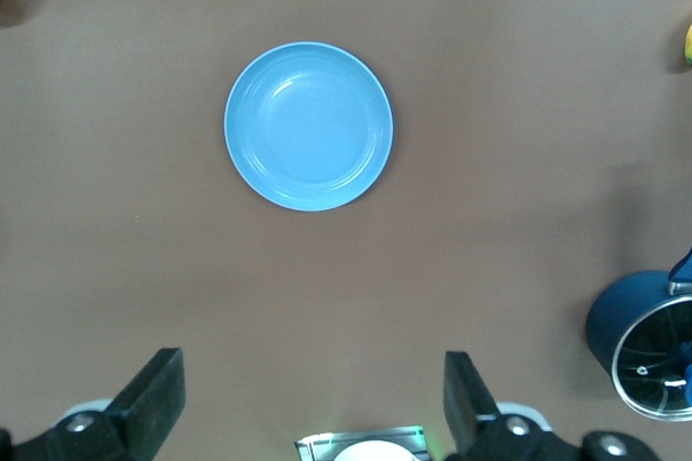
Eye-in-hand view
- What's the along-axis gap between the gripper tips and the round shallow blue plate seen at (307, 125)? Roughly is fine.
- about 392 mm
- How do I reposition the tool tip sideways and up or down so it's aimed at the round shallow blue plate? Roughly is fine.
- left 34 mm / up 107 mm
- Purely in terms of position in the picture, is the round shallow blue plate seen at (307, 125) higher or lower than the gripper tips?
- higher
